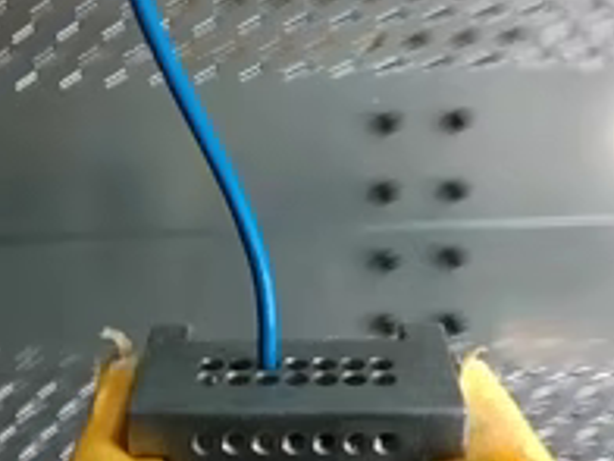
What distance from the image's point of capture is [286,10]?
0.411 m

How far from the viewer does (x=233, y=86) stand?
416mm

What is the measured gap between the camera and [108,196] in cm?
42.4

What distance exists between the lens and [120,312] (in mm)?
431

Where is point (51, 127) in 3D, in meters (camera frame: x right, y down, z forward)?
(-0.114, -0.046, 0.420)

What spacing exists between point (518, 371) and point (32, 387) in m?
0.226

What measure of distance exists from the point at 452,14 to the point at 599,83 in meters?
0.070

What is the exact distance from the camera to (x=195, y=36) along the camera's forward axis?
413 mm

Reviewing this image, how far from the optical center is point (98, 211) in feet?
1.394

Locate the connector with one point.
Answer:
[296, 406]

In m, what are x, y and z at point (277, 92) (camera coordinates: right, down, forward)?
(-0.013, -0.060, 0.416)

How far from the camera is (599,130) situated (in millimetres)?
416

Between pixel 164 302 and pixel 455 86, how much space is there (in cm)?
16.2

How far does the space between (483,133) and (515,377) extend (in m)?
0.112

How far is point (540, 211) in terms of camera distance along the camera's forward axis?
0.421 metres
